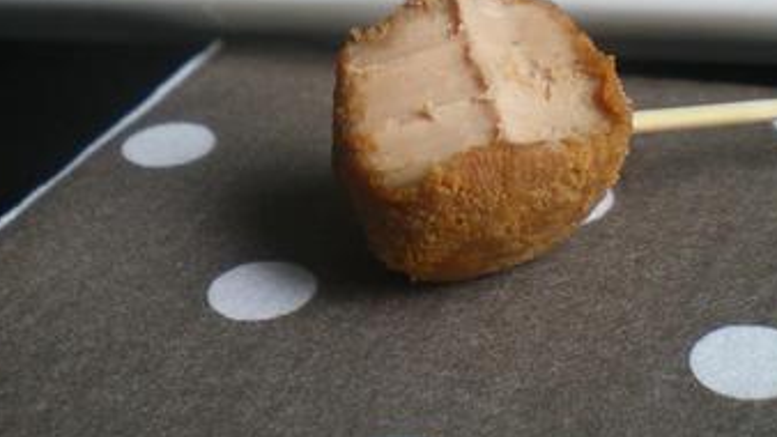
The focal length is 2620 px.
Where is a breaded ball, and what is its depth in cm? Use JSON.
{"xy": [474, 129], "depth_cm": 22.5}
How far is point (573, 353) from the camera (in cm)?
21.8
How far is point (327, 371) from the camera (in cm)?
21.7
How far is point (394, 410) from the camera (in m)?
0.213
